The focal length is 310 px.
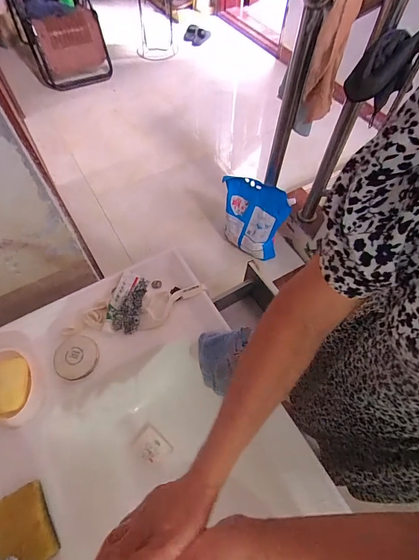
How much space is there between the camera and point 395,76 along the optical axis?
2.758ft

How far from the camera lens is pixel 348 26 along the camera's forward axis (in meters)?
0.845

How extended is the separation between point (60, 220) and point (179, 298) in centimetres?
25.2

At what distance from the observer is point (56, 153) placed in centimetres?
181.3

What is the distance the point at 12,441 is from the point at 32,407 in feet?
0.169

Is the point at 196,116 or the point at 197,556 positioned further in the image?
the point at 196,116

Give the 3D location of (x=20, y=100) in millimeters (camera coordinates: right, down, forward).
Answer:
(-1269, -1207, 2068)

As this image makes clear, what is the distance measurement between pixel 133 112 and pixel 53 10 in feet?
2.225

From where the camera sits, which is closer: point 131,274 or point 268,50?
point 131,274

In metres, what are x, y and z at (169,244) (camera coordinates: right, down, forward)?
(-0.202, -0.180, 1.566)

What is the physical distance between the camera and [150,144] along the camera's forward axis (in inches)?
78.60

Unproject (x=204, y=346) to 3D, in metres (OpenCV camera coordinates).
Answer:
(-0.009, 0.112, 0.530)

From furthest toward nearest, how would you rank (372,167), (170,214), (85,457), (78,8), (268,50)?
(268,50)
(78,8)
(170,214)
(85,457)
(372,167)

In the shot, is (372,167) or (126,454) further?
(126,454)

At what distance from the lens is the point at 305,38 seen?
90.1cm

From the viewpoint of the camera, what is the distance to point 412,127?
0.202 m

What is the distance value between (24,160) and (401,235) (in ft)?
1.550

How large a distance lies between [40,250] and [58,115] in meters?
1.730

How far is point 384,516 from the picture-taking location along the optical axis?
31.7cm

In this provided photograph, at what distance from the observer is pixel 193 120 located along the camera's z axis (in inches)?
88.43

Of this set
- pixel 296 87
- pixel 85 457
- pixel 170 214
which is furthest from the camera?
pixel 170 214

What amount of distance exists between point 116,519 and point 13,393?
0.822 feet

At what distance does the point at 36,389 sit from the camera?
48.6 centimetres
